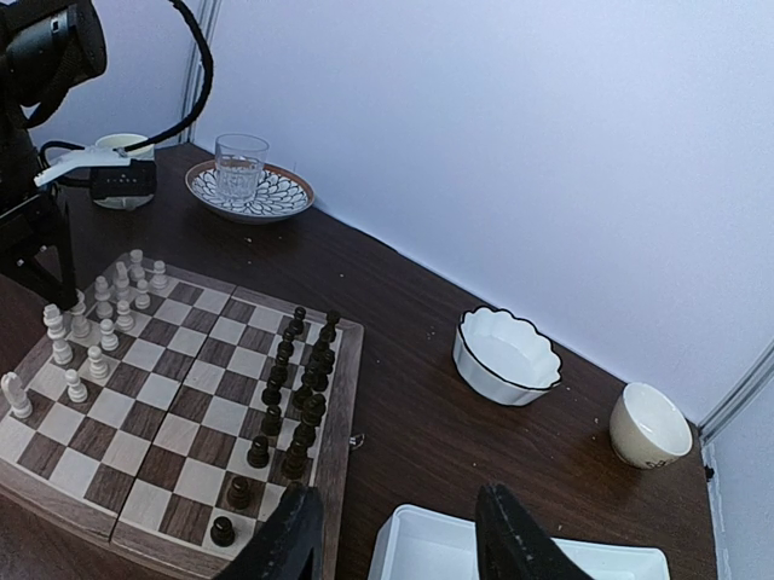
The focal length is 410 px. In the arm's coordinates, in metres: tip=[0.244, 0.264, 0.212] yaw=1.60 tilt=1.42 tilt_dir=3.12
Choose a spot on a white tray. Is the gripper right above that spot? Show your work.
White tray: at (423, 544)
Where the gripper would land: below the picture
Gap right in the picture ≈ 0.083 m
Gap up in the picture ≈ 0.076 m
Picture right, in the arm's axes = (cos(yaw), sin(yaw)) = (cos(1.60), sin(1.60)) = (-0.029, 1.000)
Picture up, in the arm's axes = (-sin(yaw), cos(yaw)) = (-1.000, -0.029)
Move = gap right · picture right + gap up · picture up = 0.083 · (-0.029, 1.000) + 0.076 · (-1.000, -0.029) = (-0.078, 0.081) m
New position = tip + move = (0.244, 0.264) + (-0.078, 0.081) = (0.166, 0.345) m
Distance to move = √((-0.078)² + 0.081²) = 0.112 m
Lined up (within 0.02 m)? 0.112 ≥ 0.02, so no
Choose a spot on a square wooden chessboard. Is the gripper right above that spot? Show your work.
Square wooden chessboard: at (130, 468)
Where the gripper would land: below the picture
Gap right in the picture ≈ -0.136 m
Gap up in the picture ≈ 0.072 m
Picture right, in the arm's axes = (cos(yaw), sin(yaw)) = (cos(1.60), sin(1.60)) = (-0.029, 1.000)
Picture up, in the arm's axes = (-sin(yaw), cos(yaw)) = (-1.000, -0.029)
Move = gap right · picture right + gap up · picture up = -0.136 · (-0.029, 1.000) + 0.072 · (-1.000, -0.029) = (-0.068, -0.138) m
New position = tip + move = (0.244, 0.264) + (-0.068, -0.138) = (0.176, 0.126) m
Distance to move = √((-0.068)² + (-0.138)²) = 0.154 m
Lined up (within 0.02 m)? 0.154 ≥ 0.02, so no
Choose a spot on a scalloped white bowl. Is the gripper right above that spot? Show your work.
Scalloped white bowl: at (509, 363)
Where the gripper would land: below the picture
Gap right in the picture ≈ 0.210 m
Gap up in the picture ≈ 0.319 m
Picture right, in the arm's axes = (cos(yaw), sin(yaw)) = (cos(1.60), sin(1.60)) = (-0.029, 1.000)
Picture up, in the arm's axes = (-sin(yaw), cos(yaw)) = (-1.000, -0.029)
Move = gap right · picture right + gap up · picture up = 0.210 · (-0.029, 1.000) + 0.319 · (-1.000, -0.029) = (-0.325, 0.201) m
New position = tip + move = (0.244, 0.264) + (-0.325, 0.201) = (-0.081, 0.465) m
Distance to move = √((-0.325)² + 0.201²) = 0.382 m
Lined up (within 0.02 m)? 0.382 ≥ 0.02, so no
